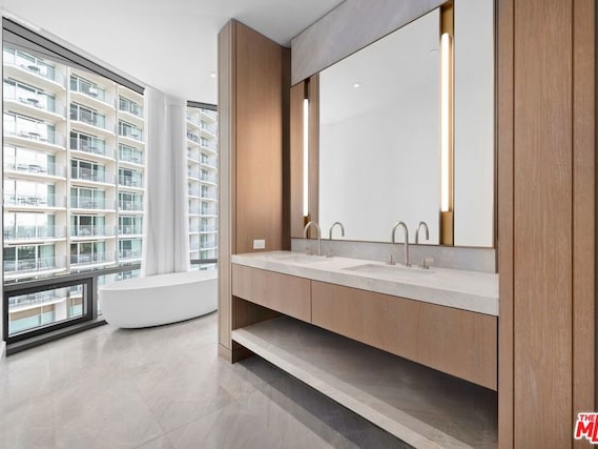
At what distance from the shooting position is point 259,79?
2.57 m

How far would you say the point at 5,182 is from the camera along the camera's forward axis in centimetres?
249

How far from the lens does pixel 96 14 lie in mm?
2264

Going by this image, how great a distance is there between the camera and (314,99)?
2528 mm

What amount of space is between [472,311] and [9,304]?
349 cm

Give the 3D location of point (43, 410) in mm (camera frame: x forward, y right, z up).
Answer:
(1742, -1542, -1122)

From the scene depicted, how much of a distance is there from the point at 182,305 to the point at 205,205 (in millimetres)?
1639

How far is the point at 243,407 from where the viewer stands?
182cm

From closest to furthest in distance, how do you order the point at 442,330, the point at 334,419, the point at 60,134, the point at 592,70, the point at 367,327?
1. the point at 592,70
2. the point at 442,330
3. the point at 367,327
4. the point at 334,419
5. the point at 60,134

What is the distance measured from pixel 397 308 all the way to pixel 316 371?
28.8 inches

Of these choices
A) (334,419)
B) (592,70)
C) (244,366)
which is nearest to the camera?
(592,70)

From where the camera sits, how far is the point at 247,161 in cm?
248

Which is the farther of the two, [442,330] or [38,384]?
[38,384]

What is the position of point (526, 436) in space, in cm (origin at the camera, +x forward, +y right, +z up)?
(97, 72, -67)

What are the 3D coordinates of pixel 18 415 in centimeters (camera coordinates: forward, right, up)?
(169, -165, -112)

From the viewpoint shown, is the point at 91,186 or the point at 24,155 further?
the point at 91,186

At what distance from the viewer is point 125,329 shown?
10.1 feet

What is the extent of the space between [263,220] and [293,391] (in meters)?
1.34

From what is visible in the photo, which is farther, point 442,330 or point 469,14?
point 469,14

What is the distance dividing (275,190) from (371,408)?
5.96 ft

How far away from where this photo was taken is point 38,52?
2.60m

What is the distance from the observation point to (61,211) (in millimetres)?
2874

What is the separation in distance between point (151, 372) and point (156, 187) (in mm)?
2265
